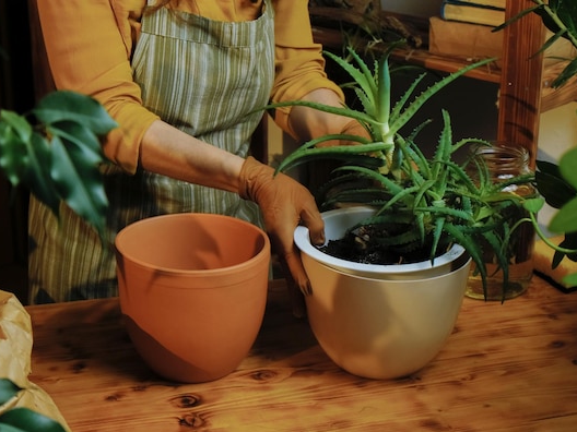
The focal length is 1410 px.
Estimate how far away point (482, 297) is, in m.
1.846
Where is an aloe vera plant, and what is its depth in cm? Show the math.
Pixel: (411, 171)
Endpoints: (326, 54), (507, 263)
Span in pixels = √((507 - 326)² + (263 - 54)²) = 276 px
Actual span ≈ 32.8 cm
Distance from the camera = focal length · actual span / span in pixels = 1410 · 32.8 / 276 = 167.6 cm
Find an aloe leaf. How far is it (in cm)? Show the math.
Pixel: (332, 154)
Endpoints: (280, 163), (387, 146)
Span in pixels = √((387 - 280)² + (163 - 146)²) = 108 px
Actual span ≈ 12.7 cm
Distance from the camera = focal length · actual span / span in pixels = 1410 · 12.7 / 108 = 165.8 cm
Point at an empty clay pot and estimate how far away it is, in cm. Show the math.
Pixel: (192, 292)
Endpoints: (190, 214), (195, 382)
Span in pixels = √((195 - 190)² + (382 - 214)²) = 168 px
Actual span ≈ 19.0 cm
Distance from the camera = focal length · actual span / span in pixels = 1410 · 19.0 / 168 = 159.5 cm
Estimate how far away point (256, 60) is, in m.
2.141
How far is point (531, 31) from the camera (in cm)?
206.3
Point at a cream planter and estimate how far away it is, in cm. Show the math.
Pixel: (379, 303)
Endpoints: (305, 268), (449, 334)
Span in pixels = √((449 - 305)² + (334 - 268)²) = 158 px
Actual span ≈ 18.0 cm
Distance from the camera = focal length · actual span / span in pixels = 1410 · 18.0 / 158 = 160.6 cm
